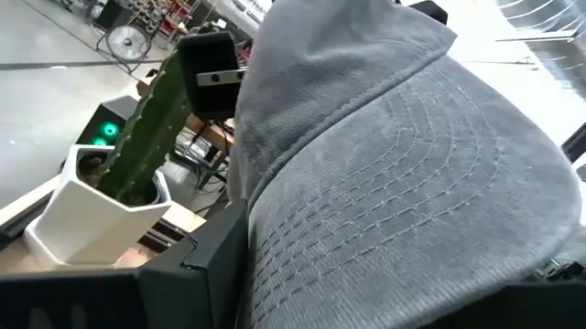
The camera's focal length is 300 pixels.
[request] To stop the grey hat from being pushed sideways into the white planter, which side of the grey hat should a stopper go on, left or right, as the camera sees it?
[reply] Left
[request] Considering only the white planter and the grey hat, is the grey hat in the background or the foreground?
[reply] The foreground
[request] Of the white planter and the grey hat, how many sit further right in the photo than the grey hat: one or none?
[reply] None
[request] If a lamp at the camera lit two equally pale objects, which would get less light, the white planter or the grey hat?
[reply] The white planter
